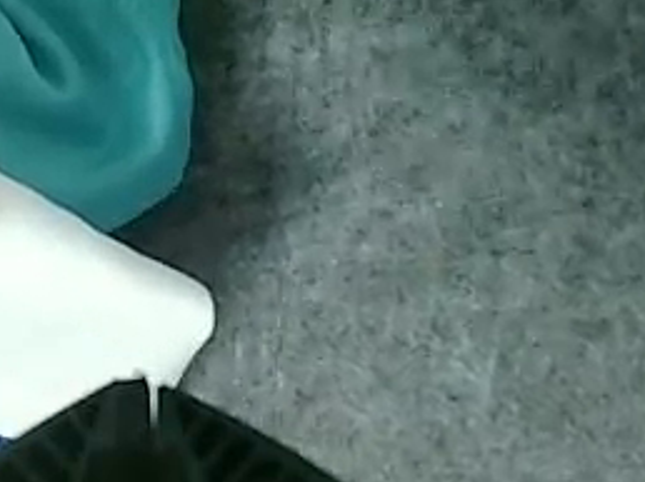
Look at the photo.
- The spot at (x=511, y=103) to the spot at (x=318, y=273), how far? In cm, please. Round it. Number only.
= 5
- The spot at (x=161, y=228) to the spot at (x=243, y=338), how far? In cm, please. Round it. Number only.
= 3
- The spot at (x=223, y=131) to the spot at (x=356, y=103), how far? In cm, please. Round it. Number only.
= 3
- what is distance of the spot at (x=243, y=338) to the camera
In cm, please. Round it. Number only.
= 24
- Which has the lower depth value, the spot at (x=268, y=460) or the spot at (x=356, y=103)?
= spot at (x=268, y=460)
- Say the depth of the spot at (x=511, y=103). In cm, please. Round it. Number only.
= 23
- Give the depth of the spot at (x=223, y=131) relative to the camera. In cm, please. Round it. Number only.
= 24
